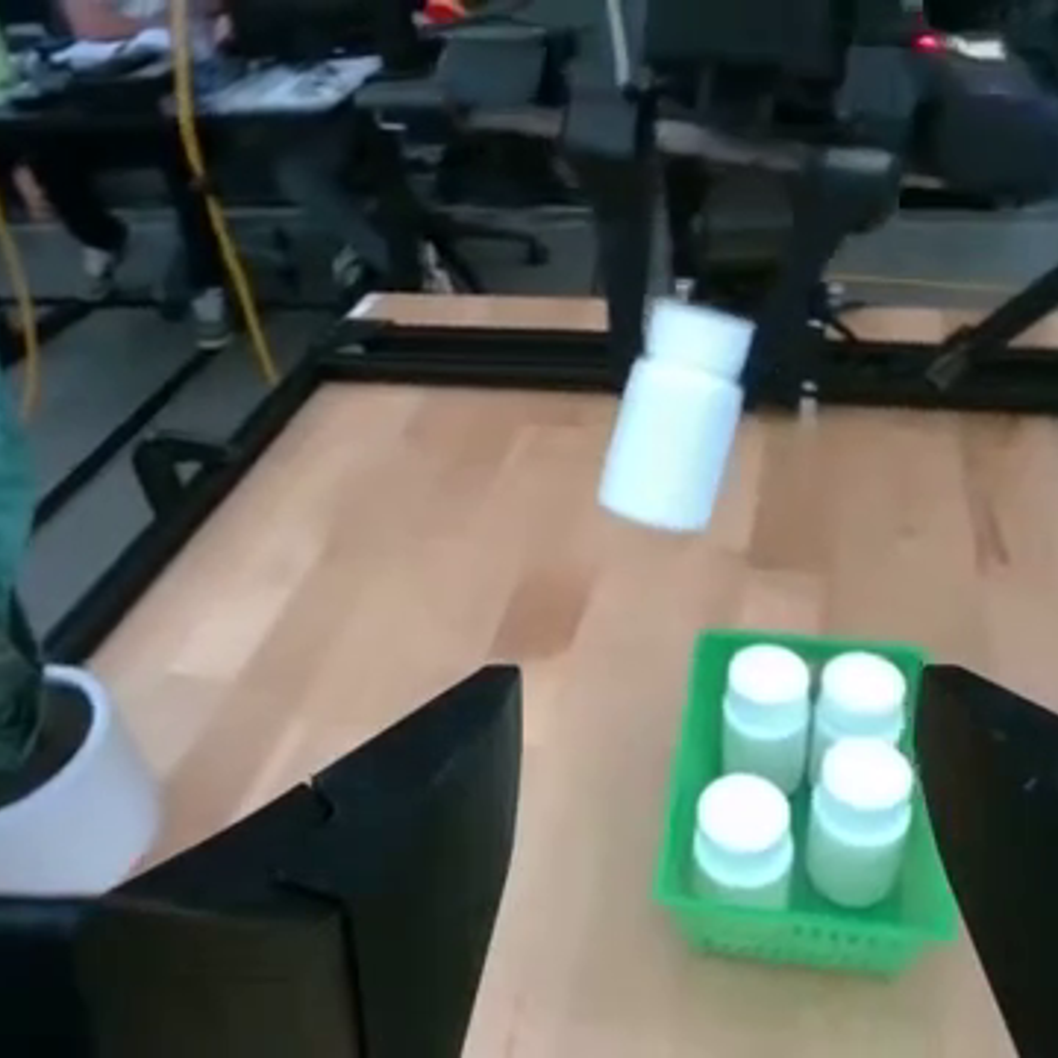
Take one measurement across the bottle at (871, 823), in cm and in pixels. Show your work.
Actual span ≈ 3.8 cm
Edge pixels: (809, 816), (905, 828)
Span in pixels = √((905 − 809)² + (828 − 816)²) = 97 px
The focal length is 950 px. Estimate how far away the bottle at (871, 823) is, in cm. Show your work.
Distance = focal length × actual span / span in pixels = 950 × 3.8 / 97 = 37.2 cm
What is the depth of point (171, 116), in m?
2.026
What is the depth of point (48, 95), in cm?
204.2
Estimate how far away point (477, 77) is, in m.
0.286
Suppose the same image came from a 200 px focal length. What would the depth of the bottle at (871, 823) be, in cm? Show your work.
Distance = focal length × actual span / span in pixels = 200 × 3.8 / 97 = 7.8 cm
